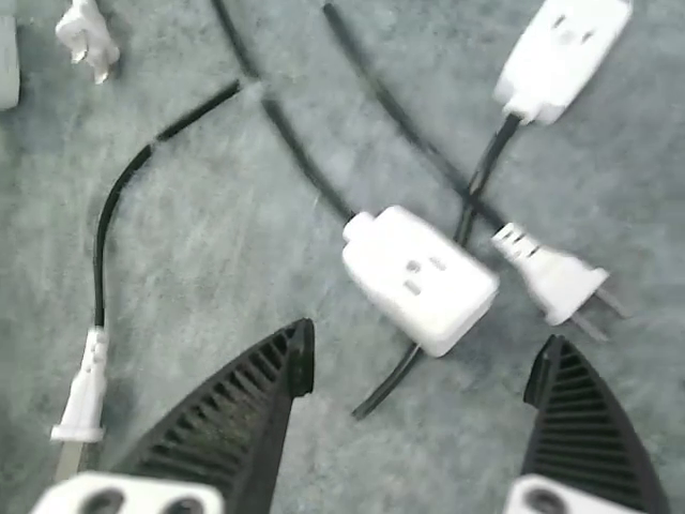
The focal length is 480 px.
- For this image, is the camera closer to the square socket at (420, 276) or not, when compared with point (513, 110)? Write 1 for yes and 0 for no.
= 1
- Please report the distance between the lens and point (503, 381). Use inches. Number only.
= 7.0
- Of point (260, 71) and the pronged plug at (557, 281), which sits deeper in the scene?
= point (260, 71)
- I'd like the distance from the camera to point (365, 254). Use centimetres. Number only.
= 17.3
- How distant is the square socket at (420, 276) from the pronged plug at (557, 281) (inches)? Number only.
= 2.1
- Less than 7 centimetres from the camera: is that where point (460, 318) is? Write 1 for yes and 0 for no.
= 0
